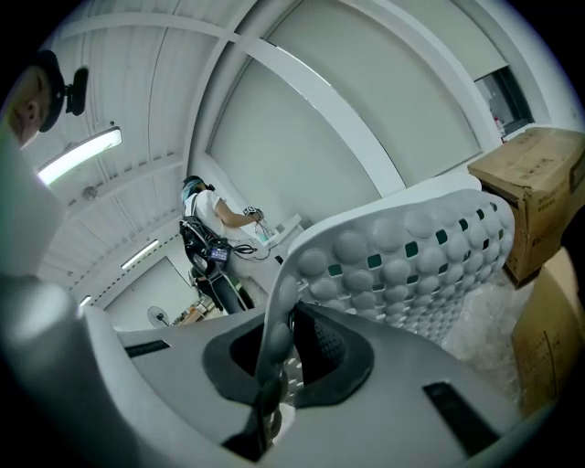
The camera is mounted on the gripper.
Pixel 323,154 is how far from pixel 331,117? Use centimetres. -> 32.7
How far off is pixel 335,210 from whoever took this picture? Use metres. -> 1.357
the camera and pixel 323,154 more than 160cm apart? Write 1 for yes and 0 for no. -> 0
